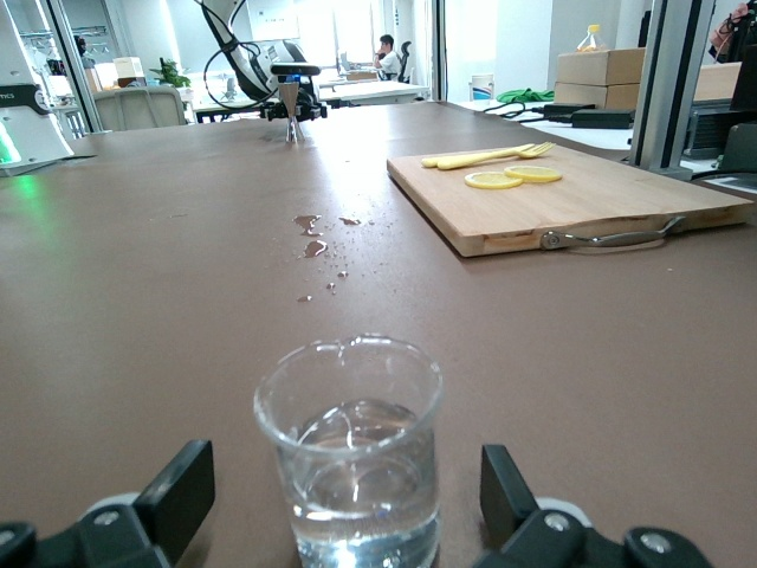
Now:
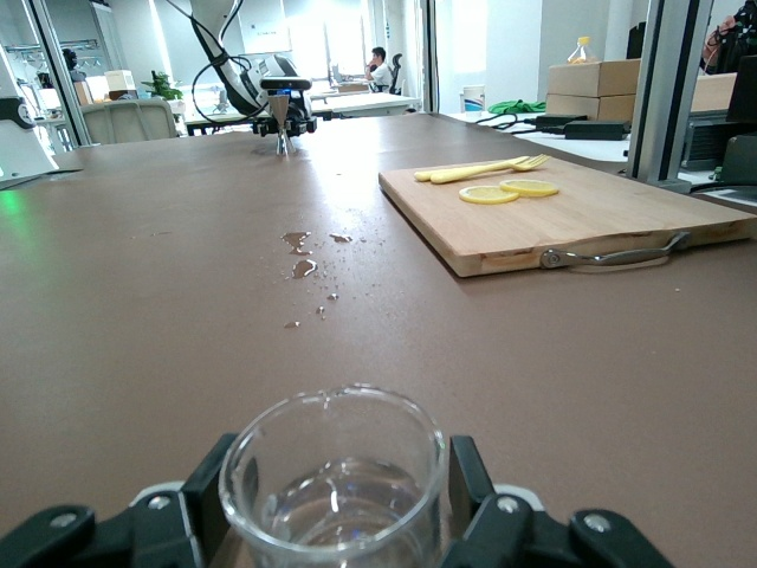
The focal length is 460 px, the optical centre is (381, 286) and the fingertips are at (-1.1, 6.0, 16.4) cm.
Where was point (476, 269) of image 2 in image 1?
[478, 249]
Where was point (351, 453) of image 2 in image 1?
[362, 395]
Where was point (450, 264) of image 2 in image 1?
[454, 245]
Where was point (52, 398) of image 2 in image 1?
[74, 366]
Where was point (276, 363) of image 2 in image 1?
[290, 332]
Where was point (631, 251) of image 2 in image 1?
[627, 233]
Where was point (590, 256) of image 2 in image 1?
[589, 238]
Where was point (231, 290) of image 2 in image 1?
[246, 268]
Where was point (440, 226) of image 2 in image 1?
[445, 209]
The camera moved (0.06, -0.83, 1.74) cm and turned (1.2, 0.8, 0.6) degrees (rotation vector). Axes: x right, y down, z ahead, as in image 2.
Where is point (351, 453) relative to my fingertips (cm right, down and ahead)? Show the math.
Same point in image 1: (362, 395)
Lens distortion: small
Without the rotation = (362, 395) rotated by (-1.2, -0.8, -0.6) degrees = (357, 406)
Disparity in y = 406 - 453 = -47 px
Pixels from centre = 406 - 286 = 120 px
Depth = (focal length * move down - pixels from centre * move ahead) / disparity = (460 * (-0.83) - 120 * 1.74) / (-47) = (-381.8 - 208.8) / (-47) = -590.6 / (-47) = 12.6 cm
Right of the camera = (x - centre x) * depth / focal length = (351 - 381) * 12.6 / 460 = -0.8 cm
Down from the camera = (y - centre y) * depth / focal length = (453 - 286) * 12.6 / 460 = 4.6 cm
Offset = (right, down, depth) - fingertips = (-0.8, 4.6, 12.6) - (-1.1, 6.0, 16.4) = (0.3, -1.4, -3.8) cm
Between the fingers? maybe
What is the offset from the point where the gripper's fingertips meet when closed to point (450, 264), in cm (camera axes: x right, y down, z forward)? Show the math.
Same point in image 1: (454, 245)
Lens distortion: small
Without the rotation = (454, 245) rotated by (-1.2, -0.8, -0.6) degrees = (447, 254)
Disparity in y = 254 - 264 = -10 px
Pixels from centre = 254 - 286 = -32 px
Depth = (focal length * move down - pixels from centre * move ahead) / disparity = (460 * (-0.83) - (-32) * 1.74) / (-10) = (-381.8 - (-55.68)) / (-10) = -326.12 / (-10) = 32.6 cm
Right of the camera = (x - centre x) * depth / focal length = (450 - 381) * 32.6 / 460 = 4.9 cm
Down from the camera = (y - centre y) * depth / focal length = (264 - 286) * 32.6 / 460 = -1.6 cm
Offset = (right, down, depth) - fingertips = (4.9, -1.6, 32.6) - (-1.1, 6.0, 16.4) = (6.0, -7.6, 16.2) cm
Between the fingers? no
